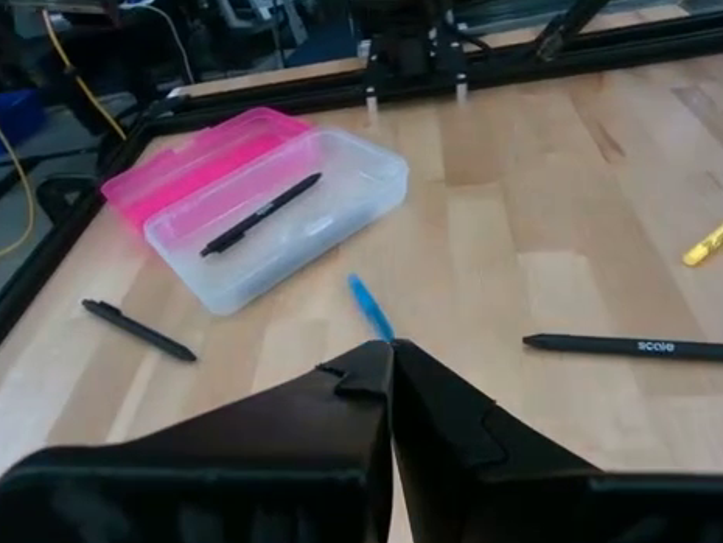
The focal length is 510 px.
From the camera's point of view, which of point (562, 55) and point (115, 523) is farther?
point (562, 55)

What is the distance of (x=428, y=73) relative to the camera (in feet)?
2.015

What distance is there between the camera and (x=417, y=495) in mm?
78

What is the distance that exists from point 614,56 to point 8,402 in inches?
26.86

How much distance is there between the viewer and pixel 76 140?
273.2cm

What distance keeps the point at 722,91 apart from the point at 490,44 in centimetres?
26.1

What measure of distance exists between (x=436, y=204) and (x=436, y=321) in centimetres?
14.0

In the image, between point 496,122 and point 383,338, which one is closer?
point 383,338

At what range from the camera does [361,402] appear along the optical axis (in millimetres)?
68

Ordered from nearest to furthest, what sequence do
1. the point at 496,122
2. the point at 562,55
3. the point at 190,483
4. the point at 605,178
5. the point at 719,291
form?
1. the point at 190,483
2. the point at 719,291
3. the point at 605,178
4. the point at 496,122
5. the point at 562,55

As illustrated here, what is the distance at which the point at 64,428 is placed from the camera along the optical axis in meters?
0.322

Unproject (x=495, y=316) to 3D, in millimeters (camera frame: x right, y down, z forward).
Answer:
(90, 31, 351)

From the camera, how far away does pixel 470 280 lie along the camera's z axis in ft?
1.243

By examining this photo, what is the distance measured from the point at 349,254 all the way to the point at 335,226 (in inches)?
1.04

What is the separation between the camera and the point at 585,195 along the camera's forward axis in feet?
1.420

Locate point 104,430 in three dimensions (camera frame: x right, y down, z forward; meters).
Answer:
(-0.169, 0.105, 0.318)

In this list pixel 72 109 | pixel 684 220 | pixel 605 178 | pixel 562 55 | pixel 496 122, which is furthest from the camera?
pixel 72 109

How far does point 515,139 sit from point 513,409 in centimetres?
31.2

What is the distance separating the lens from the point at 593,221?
0.406 metres

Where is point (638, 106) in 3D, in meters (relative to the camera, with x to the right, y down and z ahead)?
(0.277, -0.166, 0.526)

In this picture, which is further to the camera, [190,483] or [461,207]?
[461,207]

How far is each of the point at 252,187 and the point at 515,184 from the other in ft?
0.803

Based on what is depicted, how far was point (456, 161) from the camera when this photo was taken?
0.505 metres
